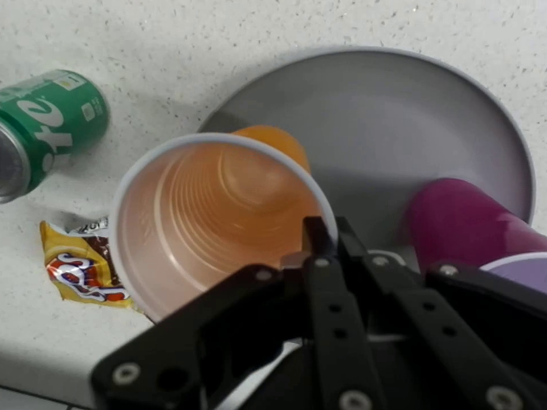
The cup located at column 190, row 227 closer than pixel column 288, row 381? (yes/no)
no
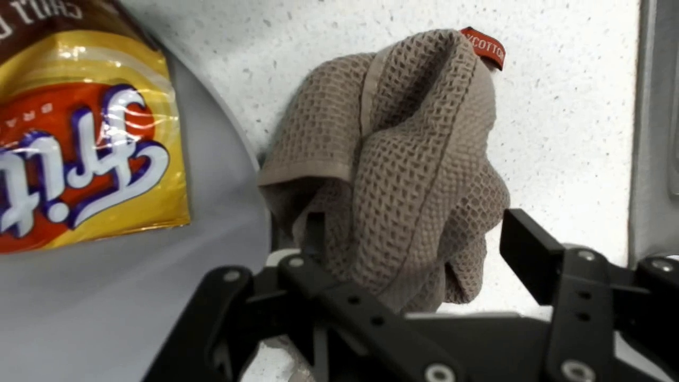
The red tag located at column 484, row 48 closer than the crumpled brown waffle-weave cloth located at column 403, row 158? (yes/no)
no
